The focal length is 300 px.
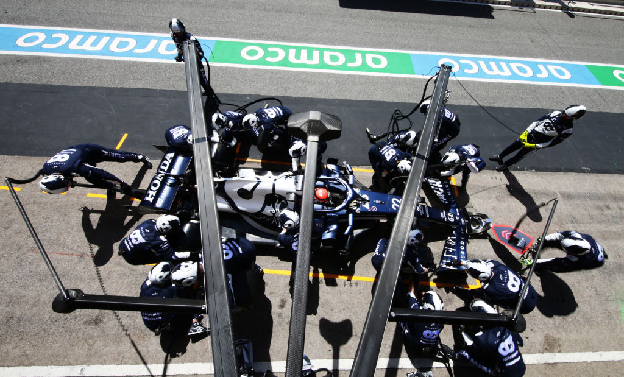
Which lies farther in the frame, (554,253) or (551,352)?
(554,253)

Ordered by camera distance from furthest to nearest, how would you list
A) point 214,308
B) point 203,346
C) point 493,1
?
point 493,1 > point 203,346 > point 214,308

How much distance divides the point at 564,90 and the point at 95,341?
592 inches

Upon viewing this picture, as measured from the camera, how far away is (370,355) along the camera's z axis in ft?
6.87

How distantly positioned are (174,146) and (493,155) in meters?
8.33

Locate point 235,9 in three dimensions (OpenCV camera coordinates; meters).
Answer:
(-3.21, -7.52, 12.76)

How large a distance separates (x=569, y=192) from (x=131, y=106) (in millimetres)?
12257

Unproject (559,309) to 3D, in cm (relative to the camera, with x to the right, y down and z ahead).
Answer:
(487, 238, 600)

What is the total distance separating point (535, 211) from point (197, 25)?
12888 millimetres

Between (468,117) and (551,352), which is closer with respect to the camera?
(551,352)

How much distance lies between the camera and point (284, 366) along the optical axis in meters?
5.23

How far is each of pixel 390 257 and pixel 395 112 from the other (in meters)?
7.09

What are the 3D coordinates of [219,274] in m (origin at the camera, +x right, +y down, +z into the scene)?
(-0.72, 0.67, 2.35)

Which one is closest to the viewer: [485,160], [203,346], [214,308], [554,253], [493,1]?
[214,308]

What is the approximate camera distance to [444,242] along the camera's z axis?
671cm

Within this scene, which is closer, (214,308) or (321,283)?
(214,308)

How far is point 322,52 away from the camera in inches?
448

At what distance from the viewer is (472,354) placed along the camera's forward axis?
5.00 m

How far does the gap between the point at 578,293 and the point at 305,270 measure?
6.87 metres

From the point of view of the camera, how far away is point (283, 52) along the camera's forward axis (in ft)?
36.8

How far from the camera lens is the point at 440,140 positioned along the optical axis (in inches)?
298

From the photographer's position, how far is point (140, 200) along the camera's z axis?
7.01 meters

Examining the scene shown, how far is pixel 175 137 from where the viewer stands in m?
6.69
